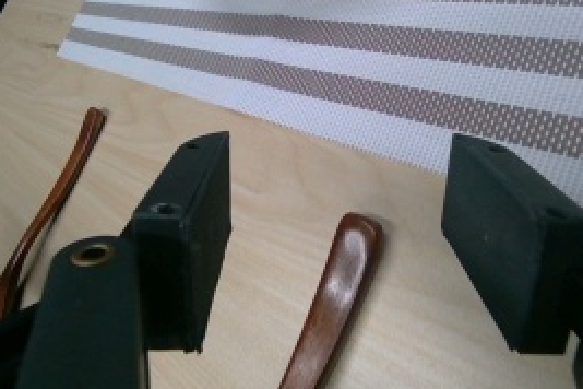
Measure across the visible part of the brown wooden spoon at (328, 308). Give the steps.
Real span ≈ 1.3 cm
Opposite edges: (312, 302), (351, 316)
Span in pixels = √((351 - 312)² + (316 - 302)²) = 41 px
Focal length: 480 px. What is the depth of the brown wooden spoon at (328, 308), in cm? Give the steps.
Distance = focal length × real span / span in pixels = 480 × 1.3 / 41 = 15.2 cm
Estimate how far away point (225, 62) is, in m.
0.234
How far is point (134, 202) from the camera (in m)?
0.241
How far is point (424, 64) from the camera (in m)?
0.165
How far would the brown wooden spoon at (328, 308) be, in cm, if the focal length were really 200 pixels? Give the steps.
Distance = focal length × real span / span in pixels = 200 × 1.3 / 41 = 6.3 cm
